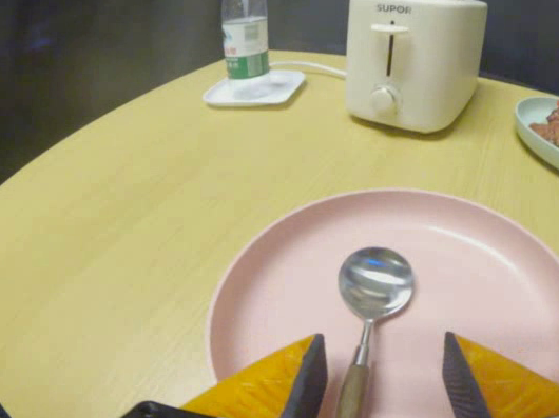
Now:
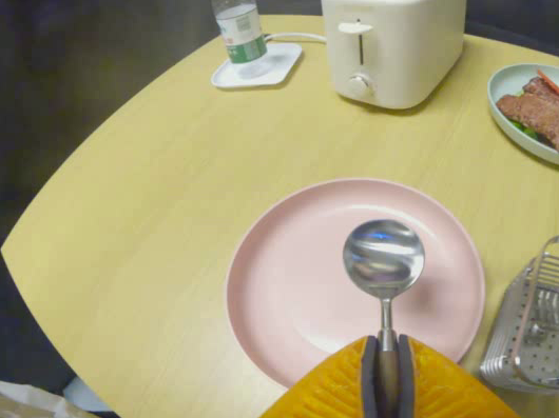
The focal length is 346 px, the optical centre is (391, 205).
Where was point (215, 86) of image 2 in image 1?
[208, 104]
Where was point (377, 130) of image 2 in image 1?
[398, 153]
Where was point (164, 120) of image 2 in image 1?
[145, 133]
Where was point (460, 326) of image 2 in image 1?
[557, 364]
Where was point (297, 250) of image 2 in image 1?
[315, 277]
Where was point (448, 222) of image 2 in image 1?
[515, 239]
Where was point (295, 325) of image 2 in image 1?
hidden
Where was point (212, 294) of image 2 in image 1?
[185, 335]
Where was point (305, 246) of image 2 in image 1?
[325, 273]
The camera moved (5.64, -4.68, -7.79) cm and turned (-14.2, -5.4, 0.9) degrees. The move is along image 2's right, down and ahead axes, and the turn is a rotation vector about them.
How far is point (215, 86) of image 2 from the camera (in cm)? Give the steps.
In image 1: (208, 104)
Lens distortion: too large to triangulate
Depth ≈ 49.1 cm
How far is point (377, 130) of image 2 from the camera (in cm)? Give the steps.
In image 1: (398, 153)
Lens distortion: too large to triangulate
Depth ≈ 40.4 cm
